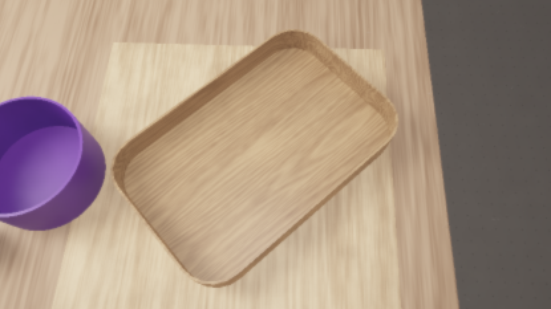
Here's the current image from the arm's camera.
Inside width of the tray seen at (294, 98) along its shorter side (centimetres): 18.8 cm
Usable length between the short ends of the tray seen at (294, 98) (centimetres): 29.0 cm
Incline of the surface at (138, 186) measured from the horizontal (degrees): 0 deg
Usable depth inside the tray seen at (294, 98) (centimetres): 3.3 cm
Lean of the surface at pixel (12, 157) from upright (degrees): 89 deg
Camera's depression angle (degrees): 66 deg
